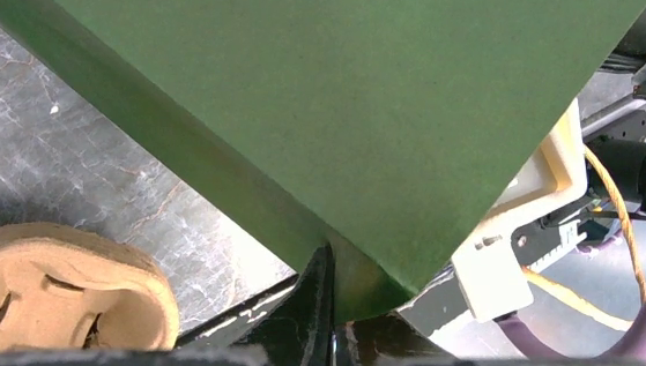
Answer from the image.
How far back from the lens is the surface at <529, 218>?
13.3 cm
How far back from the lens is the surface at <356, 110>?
9.4 cm
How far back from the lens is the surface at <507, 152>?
9.5 cm
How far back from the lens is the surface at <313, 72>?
9.6 cm
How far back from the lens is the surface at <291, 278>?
37.1 cm
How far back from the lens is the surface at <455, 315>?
46.3 cm
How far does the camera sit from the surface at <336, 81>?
9.5 cm
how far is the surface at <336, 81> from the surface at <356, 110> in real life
0.7 cm
